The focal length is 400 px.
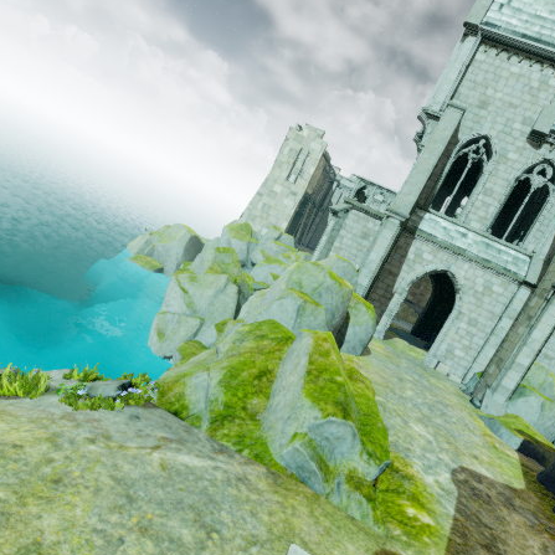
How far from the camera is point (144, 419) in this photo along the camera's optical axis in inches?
220

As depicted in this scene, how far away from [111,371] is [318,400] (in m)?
20.7

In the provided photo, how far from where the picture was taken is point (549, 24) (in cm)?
1970

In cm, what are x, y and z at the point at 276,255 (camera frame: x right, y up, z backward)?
(-15, 226, -4379)

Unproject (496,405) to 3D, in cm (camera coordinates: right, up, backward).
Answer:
(876, -519, -1567)

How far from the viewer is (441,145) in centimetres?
1835

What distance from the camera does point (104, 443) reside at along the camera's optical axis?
4.69m

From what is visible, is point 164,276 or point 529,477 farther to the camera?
point 164,276

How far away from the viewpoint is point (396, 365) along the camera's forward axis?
55.1ft

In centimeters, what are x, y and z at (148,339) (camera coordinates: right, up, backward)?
(-898, -442, -2733)

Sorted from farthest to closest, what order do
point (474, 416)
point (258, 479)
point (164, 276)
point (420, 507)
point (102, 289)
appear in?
point (164, 276) > point (102, 289) > point (474, 416) > point (420, 507) > point (258, 479)

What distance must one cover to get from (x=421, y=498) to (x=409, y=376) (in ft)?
30.1

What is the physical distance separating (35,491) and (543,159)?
23.2 metres

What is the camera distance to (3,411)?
4905 millimetres

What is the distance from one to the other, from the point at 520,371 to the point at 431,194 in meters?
9.79

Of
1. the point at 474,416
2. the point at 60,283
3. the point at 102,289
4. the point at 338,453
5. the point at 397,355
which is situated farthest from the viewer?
the point at 60,283

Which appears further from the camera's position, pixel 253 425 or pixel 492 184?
pixel 492 184

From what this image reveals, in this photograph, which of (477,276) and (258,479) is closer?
(258,479)

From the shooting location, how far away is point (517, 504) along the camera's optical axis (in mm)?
8680

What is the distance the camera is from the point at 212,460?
207 inches

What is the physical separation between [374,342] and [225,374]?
12.9 meters

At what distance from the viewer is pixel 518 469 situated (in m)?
11.0

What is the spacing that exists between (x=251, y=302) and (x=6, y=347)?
48.4 ft
